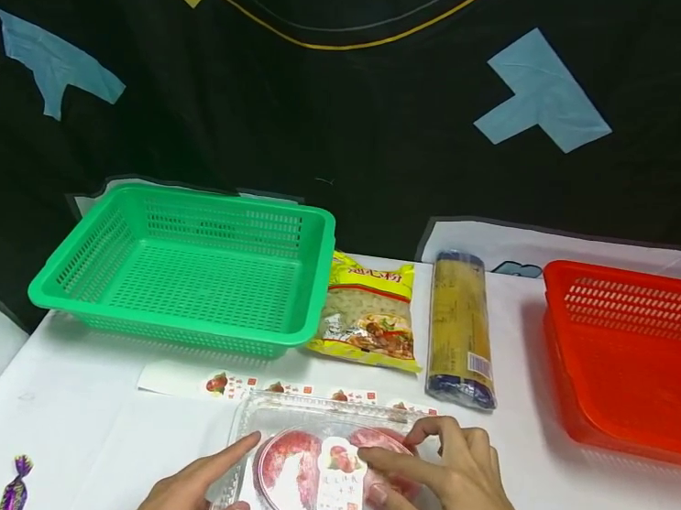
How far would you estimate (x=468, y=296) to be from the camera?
67.4 centimetres

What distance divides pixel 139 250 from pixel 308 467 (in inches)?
17.96

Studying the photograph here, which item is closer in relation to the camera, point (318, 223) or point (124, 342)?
point (124, 342)

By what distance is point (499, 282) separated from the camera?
735 mm

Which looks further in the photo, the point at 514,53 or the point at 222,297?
the point at 222,297

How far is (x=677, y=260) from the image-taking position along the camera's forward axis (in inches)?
27.44

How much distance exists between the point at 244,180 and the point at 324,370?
0.321 m

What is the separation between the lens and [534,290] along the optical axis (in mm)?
730

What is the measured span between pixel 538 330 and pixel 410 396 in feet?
0.760

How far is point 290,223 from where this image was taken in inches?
26.61

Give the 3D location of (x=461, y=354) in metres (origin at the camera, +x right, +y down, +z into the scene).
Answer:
(0.150, 0.140, 0.592)

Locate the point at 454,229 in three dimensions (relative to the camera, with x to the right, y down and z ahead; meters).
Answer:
(0.172, -0.043, 0.709)

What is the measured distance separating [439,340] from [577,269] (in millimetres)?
209

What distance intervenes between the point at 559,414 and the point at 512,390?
0.182 ft

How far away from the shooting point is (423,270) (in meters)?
0.753

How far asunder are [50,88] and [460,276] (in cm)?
61.4

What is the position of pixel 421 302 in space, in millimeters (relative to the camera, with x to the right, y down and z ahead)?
(119, 79, 691)

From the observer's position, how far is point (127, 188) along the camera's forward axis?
0.634 m

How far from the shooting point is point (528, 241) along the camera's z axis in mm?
708

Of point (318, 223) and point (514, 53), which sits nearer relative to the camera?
point (514, 53)

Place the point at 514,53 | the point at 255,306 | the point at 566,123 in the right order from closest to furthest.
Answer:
the point at 514,53
the point at 566,123
the point at 255,306

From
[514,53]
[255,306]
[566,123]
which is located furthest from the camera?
[255,306]

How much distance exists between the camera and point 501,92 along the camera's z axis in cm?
52.4
